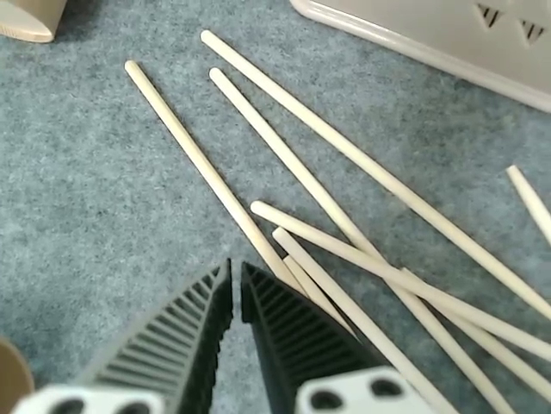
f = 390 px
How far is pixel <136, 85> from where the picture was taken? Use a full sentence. Pixel <136, 85> sits 18.4 centimetres from the camera.
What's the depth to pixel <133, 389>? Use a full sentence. The picture puts pixel <133, 389> at a depth of 7.6 centimetres.
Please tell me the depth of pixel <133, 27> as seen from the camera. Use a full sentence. From where the picture was taken, pixel <133, 27> is about 19.0 centimetres away.
